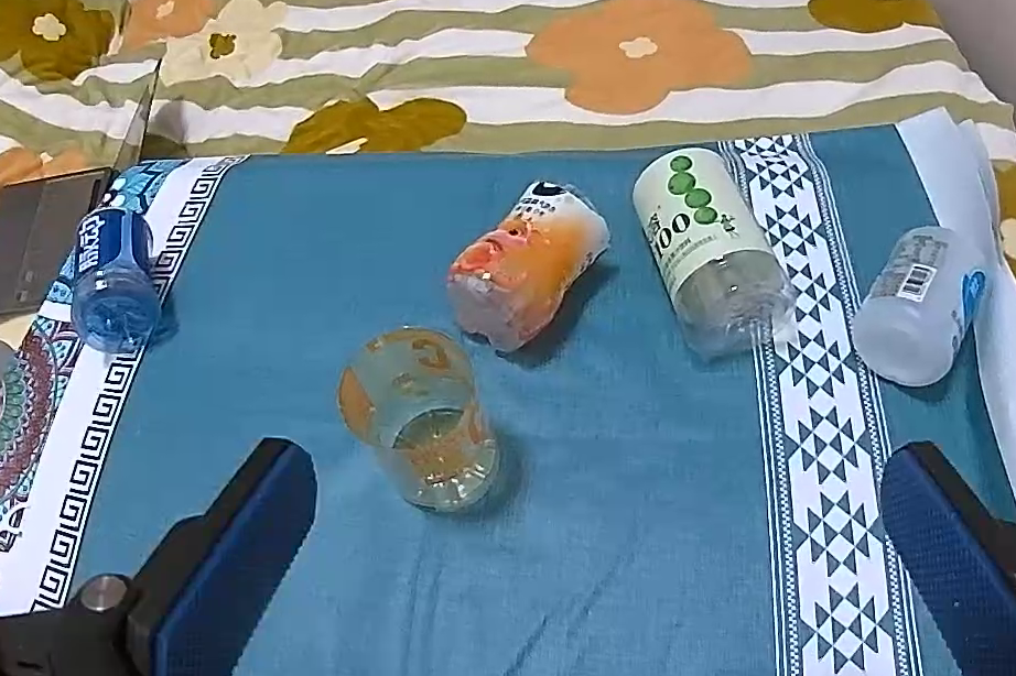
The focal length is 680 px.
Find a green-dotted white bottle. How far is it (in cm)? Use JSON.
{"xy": [722, 273], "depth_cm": 33.6}
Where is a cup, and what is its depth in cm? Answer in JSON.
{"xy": [410, 402], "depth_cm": 27.5}
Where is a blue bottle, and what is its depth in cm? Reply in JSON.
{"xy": [116, 307], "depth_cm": 34.9}
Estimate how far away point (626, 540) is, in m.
0.301
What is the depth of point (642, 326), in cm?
37.9
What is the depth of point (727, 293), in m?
0.338
